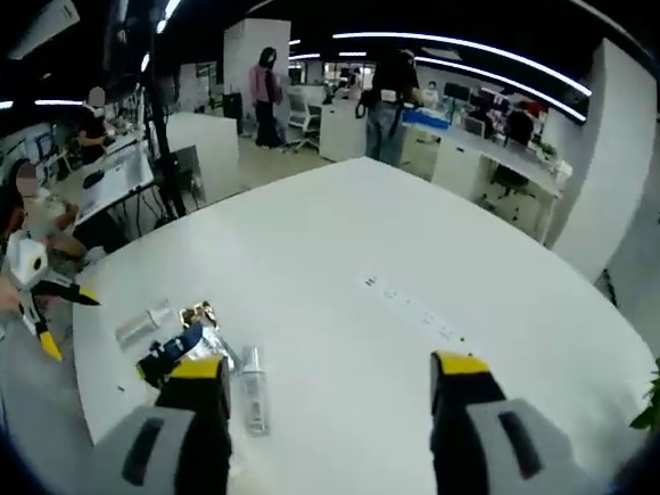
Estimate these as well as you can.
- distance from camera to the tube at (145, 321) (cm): 29.5
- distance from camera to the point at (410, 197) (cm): 72.4
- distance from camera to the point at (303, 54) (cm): 389.1
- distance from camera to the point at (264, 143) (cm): 319.0
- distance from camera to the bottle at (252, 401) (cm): 23.3
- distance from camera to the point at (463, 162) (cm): 173.0
